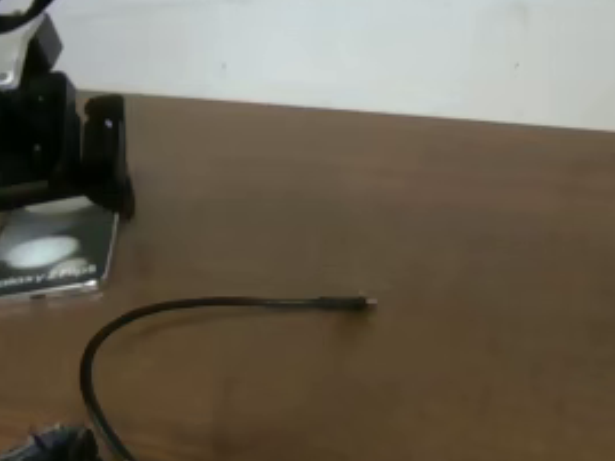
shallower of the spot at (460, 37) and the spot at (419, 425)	the spot at (419, 425)
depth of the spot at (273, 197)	21.2 in
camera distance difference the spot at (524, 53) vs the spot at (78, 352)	6.4 in
